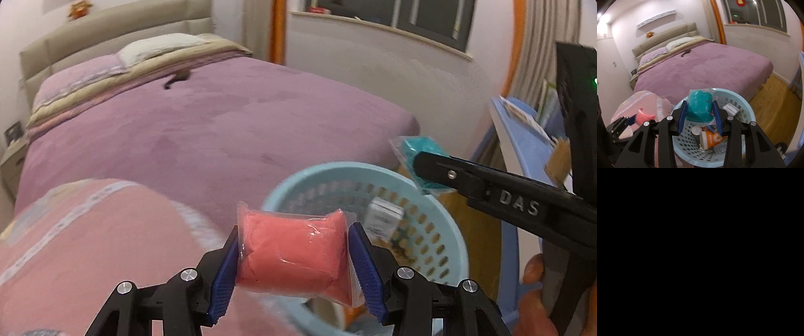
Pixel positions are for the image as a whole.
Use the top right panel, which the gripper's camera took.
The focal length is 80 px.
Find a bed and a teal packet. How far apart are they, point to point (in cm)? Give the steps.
Bed: pixel (707, 70), depth ≈ 73.6 cm
Teal packet: pixel (699, 108), depth ≈ 10.8 cm
Gap in the image plane ≈ 17.7 cm
Depth gap = 73.6 − 10.8 = 62.8 cm
Straight-line distance = √(gap in the image plane² + depth gap²) = √(17.7² + 62.8²) = 65.2 cm
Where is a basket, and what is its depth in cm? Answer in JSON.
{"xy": [751, 112], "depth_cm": 19.1}
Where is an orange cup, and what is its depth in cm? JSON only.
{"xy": [712, 140], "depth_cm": 27.2}
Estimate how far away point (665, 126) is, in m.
0.064
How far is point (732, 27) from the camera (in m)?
1.463
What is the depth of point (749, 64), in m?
0.665
